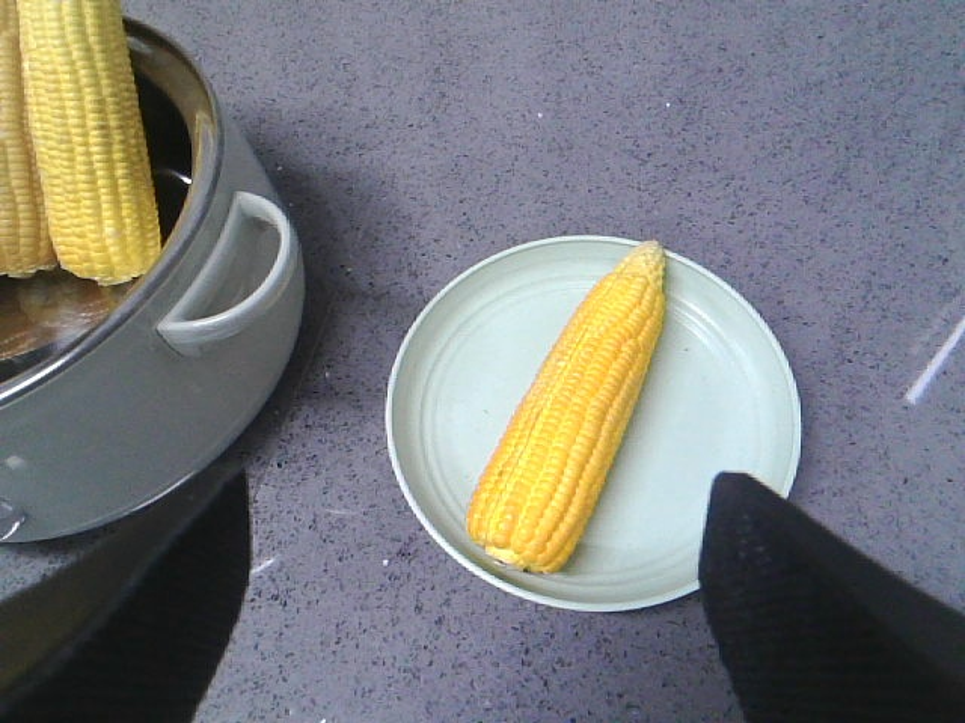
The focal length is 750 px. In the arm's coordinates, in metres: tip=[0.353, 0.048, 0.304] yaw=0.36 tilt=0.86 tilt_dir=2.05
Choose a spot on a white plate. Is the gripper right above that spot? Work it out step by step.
White plate: pixel (718, 407)
Where the gripper would land: (546, 661)
Gap right in the picture ≈ 0.090 m
Gap up in the picture ≈ 0.116 m
Picture right, in the arm's axes = (cos(yaw), sin(yaw)) = (cos(0.36), sin(0.36)) = (0.936, 0.352)
Picture up, in the arm's axes = (-sin(yaw), cos(yaw)) = (-0.352, 0.936)
Move = gap right × picture right + gap up × picture up = 0.090 × (0.936, 0.352) + 0.116 × (-0.352, 0.936) = (0.043, 0.140) m
Target = tip + move = (0.353, 0.048) + (0.043, 0.140) = (0.396, 0.188) m
Distance to move = √(0.043² + 0.140²) = 0.146 m
Lined up (within 0.02 m)? 0.146 ≥ 0.02, so no
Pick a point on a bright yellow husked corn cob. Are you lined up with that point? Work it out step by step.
Bright yellow husked corn cob: pixel (545, 475)
Where the gripper would land: (546, 661)
Gap right in the picture ≈ 0.004 m
Gap up in the picture ≈ 0.070 m
Picture right, in the arm's axes = (cos(yaw), sin(yaw)) = (cos(0.36), sin(0.36)) = (0.936, 0.352)
Picture up, in the arm's axes = (-sin(yaw), cos(yaw)) = (-0.352, 0.936)
Move = gap right × picture right + gap up × picture up = 0.004 × (0.936, 0.352) + 0.070 × (-0.352, 0.936) = (-0.021, 0.067) m
Target = tip + move = (0.353, 0.048) + (-0.021, 0.067) = (0.332, 0.115) m
Distance to move = √((-0.021)² + 0.067²) = 0.070 m
Lined up (within 0.02 m)? 0.070 ≥ 0.02, so no
